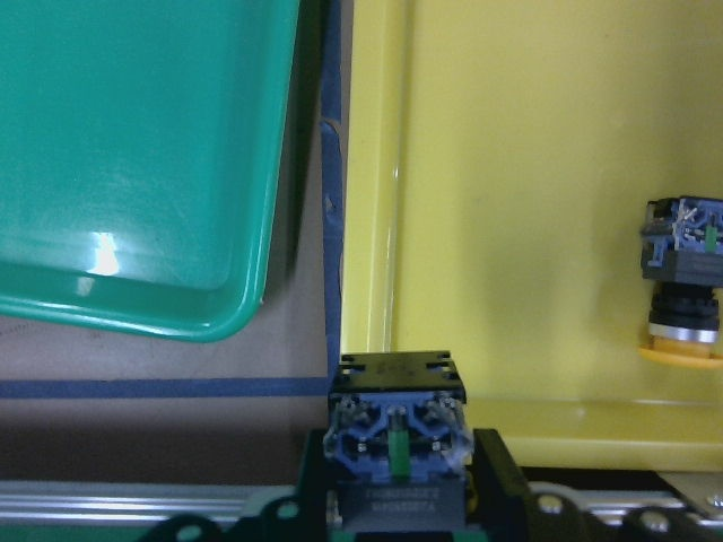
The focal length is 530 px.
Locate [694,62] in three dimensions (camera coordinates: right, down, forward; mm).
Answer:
(163, -103, 257)

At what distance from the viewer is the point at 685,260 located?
240mm

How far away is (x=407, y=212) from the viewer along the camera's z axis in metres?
0.261

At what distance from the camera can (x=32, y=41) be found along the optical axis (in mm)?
251

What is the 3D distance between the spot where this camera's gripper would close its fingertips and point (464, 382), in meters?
0.118

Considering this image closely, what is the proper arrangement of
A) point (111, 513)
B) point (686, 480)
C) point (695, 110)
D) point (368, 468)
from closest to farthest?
point (368, 468)
point (111, 513)
point (686, 480)
point (695, 110)

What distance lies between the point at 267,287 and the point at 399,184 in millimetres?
84

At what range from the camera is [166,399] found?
0.890 ft

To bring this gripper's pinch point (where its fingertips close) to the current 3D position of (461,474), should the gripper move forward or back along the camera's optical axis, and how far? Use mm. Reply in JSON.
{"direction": "back", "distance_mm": 36}

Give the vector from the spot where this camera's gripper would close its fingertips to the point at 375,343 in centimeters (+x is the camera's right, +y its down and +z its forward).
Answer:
(-0.6, -2.4, 8.4)

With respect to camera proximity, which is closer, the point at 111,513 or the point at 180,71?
the point at 111,513

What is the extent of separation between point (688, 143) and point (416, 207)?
0.140m

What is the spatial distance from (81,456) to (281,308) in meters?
0.131

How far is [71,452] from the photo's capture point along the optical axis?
0.897 feet

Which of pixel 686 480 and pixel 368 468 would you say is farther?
pixel 686 480

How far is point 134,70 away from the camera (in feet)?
0.829

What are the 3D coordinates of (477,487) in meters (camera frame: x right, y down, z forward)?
(0.031, 0.059, 0.142)

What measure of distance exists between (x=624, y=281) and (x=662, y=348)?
1.49 inches

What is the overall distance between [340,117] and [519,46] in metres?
0.093

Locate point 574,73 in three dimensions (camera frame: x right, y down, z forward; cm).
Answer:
(10.3, -9.7, 25.7)

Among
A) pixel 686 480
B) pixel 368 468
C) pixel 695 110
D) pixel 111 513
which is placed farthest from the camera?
pixel 695 110

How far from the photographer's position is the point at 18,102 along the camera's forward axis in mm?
253

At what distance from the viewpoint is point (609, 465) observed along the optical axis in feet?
0.809

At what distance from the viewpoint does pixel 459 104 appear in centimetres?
25.7

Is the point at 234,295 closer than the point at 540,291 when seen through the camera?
Yes

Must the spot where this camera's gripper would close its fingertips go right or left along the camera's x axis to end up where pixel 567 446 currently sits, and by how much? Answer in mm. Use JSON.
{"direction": "right", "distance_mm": 84}

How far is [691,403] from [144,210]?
0.979 ft
